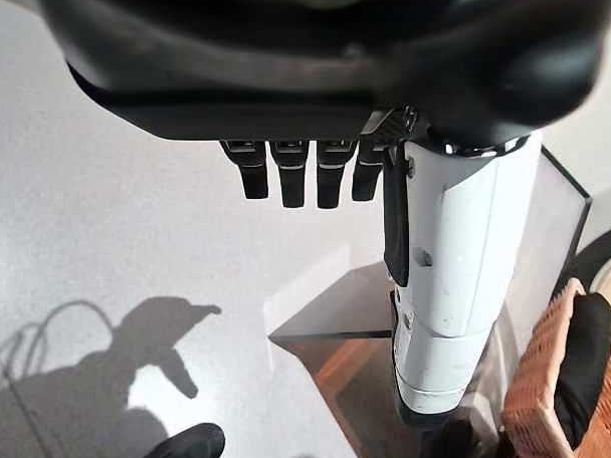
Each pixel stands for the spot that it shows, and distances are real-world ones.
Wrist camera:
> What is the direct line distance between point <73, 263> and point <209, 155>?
about 0.334 m
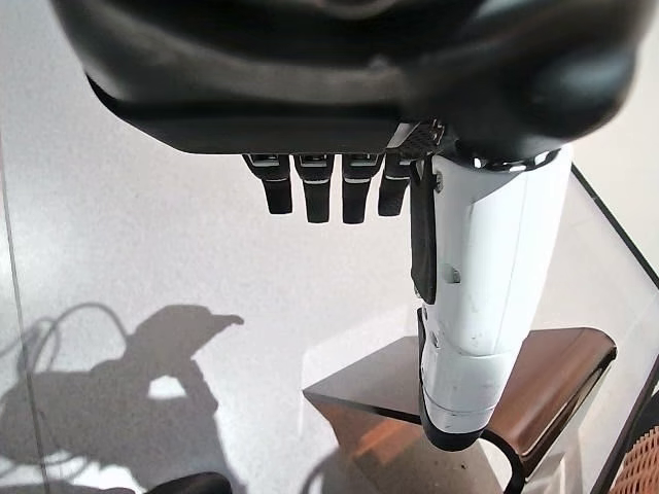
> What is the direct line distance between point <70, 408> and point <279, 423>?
about 0.273 m
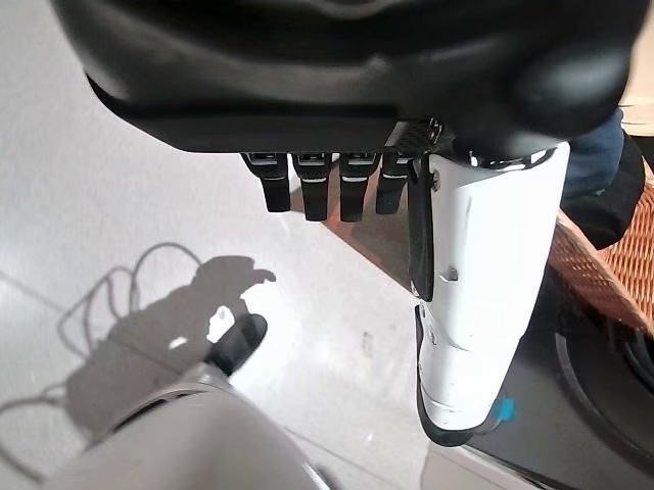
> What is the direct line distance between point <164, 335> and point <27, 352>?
about 0.174 m
